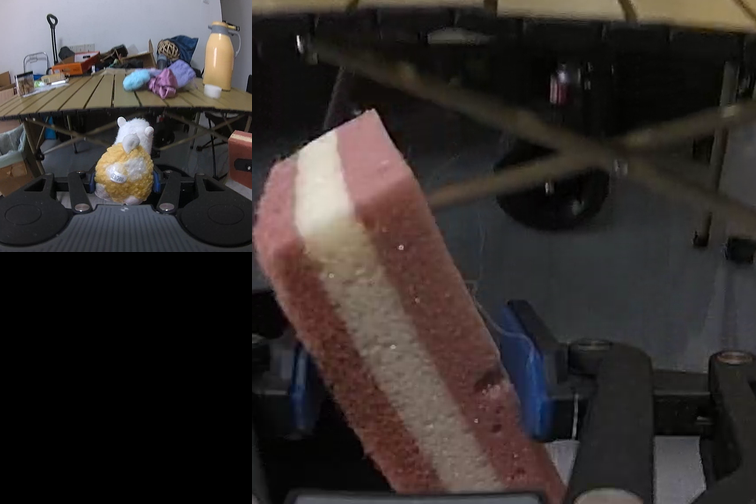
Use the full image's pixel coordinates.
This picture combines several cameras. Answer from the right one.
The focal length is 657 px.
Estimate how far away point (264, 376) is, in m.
0.095
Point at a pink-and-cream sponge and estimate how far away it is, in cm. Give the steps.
Location: (383, 300)
Edges: (324, 377), (474, 303)
Span in pixels = √((474 - 324)² + (377 - 303)²) = 167 px
True span ≈ 2.8 cm
Depth = focal length · true span / span in pixels = 657 · 2.8 / 167 = 11.0 cm
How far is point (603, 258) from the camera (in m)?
0.894
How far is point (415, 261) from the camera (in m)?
0.103
